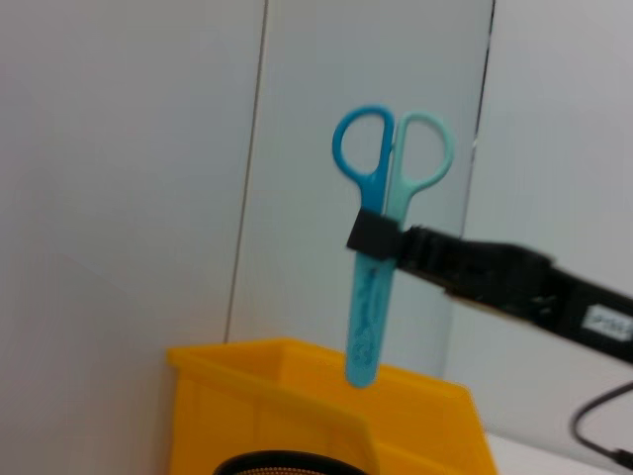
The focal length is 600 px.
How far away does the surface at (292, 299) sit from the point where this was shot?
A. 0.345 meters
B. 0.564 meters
B
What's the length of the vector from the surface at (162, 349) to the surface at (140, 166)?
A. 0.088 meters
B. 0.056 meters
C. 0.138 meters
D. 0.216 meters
C
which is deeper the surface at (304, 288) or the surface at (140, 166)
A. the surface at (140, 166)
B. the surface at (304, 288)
B
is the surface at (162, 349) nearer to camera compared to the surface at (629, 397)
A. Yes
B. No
A
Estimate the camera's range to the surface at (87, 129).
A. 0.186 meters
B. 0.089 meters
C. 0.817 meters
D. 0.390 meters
D
